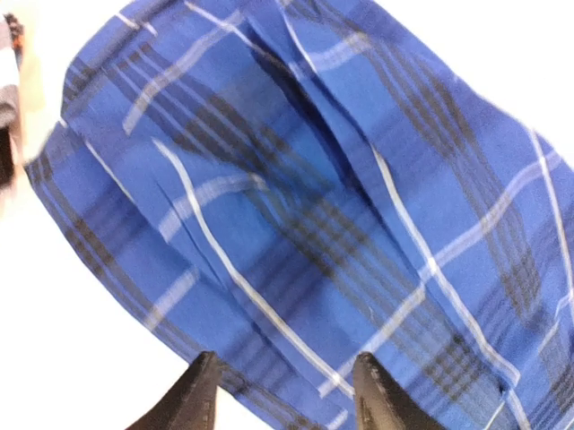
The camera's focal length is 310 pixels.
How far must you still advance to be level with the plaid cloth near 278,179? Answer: In the pointing direction, the distance still to close between the jaws and the plaid cloth near 278,179 is 3.9 inches.
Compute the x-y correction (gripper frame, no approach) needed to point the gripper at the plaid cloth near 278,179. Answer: The in-plane displacement from the gripper axis to the plaid cloth near 278,179 amounts to 0.2 inches left and 1.2 inches up.
